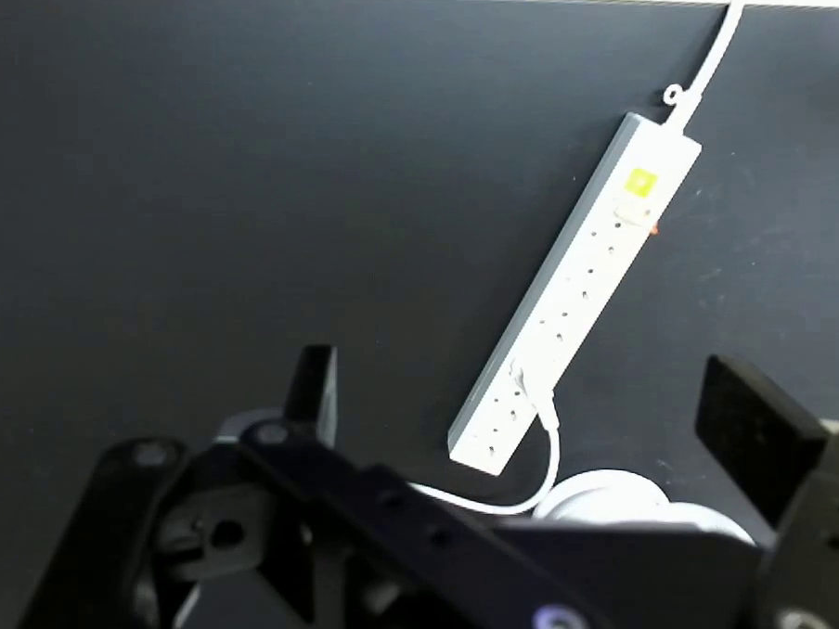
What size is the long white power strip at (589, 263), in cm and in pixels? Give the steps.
Actual span: about 32.3 cm
Opposite edges: (474, 467), (667, 126)
Span in pixels = sqrt((667 - 474)^2 + (467 - 126)^2) = 392 px
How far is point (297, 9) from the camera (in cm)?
49.0
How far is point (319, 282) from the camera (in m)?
0.579
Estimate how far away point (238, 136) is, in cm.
52.9
